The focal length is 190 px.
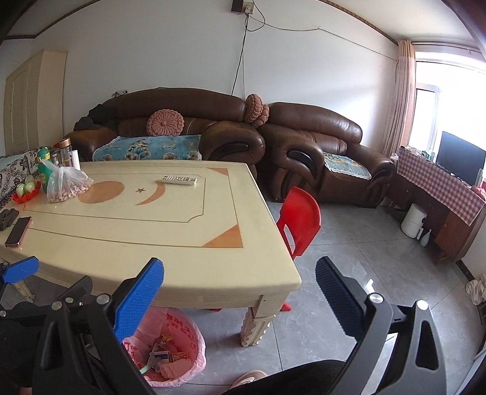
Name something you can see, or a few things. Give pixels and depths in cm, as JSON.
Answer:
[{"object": "bin", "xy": [198, 338], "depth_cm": 38.6}, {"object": "red chair", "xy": [300, 221], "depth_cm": 70.2}]

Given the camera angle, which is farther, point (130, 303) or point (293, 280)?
point (293, 280)

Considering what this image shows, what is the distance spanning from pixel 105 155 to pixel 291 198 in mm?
1422

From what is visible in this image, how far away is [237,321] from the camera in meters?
0.690

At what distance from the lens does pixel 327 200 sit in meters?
1.742

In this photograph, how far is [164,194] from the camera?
639 mm

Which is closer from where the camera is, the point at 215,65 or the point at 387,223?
the point at 387,223

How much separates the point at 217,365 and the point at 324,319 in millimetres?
528

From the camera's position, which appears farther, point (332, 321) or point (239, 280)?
point (332, 321)

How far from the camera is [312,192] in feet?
5.470

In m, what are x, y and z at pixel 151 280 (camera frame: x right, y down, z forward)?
(-0.056, 0.050, 0.099)

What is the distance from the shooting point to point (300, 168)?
152.8 cm

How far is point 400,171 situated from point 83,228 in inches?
103.72

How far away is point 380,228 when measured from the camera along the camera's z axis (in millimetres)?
1500

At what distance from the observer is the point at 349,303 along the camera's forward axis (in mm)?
75

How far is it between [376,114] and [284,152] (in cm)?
210.0

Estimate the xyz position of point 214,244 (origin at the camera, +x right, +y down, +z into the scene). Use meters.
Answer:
(-0.071, 0.114, 0.454)

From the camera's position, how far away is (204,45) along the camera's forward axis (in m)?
1.648
